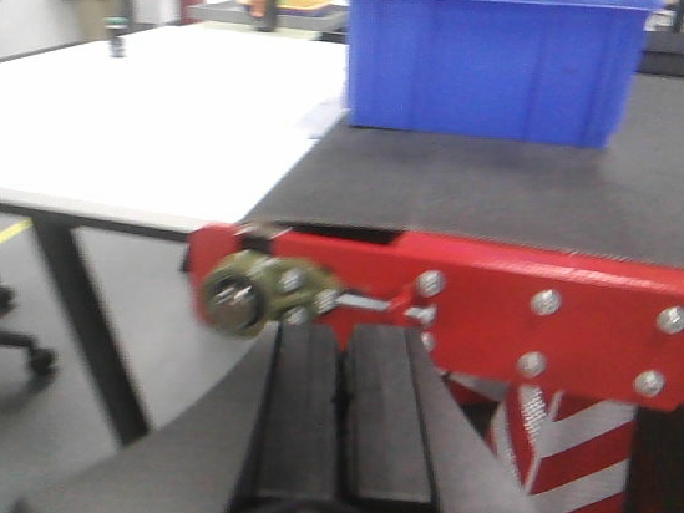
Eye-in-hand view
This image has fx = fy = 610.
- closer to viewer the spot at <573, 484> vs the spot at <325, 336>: spot at <325, 336>
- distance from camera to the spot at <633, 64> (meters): 0.66
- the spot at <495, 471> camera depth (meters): 0.08
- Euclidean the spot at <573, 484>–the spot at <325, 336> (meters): 1.07
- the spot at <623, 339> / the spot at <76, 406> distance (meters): 1.29
